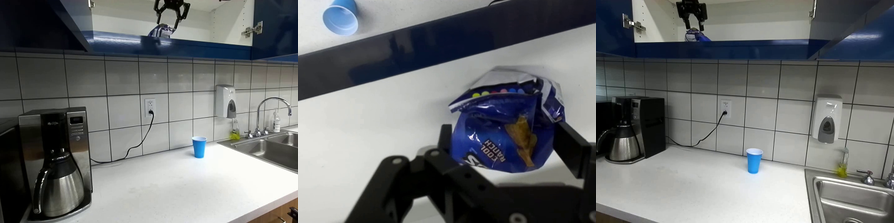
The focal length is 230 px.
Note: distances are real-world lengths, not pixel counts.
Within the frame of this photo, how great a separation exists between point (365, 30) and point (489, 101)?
755 mm

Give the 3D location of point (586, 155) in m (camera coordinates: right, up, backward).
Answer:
(0.077, -0.025, -0.122)

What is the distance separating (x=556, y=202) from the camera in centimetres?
8.5

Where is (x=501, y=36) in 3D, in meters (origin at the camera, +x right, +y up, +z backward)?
(0.044, 0.061, -0.182)

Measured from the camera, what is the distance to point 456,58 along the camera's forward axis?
17.3 centimetres

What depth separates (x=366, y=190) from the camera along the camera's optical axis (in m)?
0.095

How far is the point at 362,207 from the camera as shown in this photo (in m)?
0.086

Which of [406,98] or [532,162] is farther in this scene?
[406,98]

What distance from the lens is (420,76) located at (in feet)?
0.579

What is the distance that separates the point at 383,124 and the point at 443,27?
102mm

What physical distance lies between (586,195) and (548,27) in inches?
5.70

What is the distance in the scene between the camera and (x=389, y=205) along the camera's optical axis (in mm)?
87

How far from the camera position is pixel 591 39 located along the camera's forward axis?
17.9 cm

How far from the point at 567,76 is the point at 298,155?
0.849 ft

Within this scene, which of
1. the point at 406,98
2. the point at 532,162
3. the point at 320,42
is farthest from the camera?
the point at 320,42

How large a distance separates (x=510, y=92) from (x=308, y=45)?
2.803 feet

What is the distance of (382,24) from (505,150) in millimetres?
750

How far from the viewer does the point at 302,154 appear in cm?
21.9

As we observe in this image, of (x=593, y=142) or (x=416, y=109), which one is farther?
(x=593, y=142)

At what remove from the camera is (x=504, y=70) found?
184 millimetres

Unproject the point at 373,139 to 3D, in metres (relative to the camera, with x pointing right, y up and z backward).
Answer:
(-0.069, -0.026, -0.217)

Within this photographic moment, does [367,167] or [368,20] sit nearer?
[367,167]

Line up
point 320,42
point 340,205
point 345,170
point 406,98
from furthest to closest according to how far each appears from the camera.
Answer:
point 320,42 → point 340,205 → point 345,170 → point 406,98
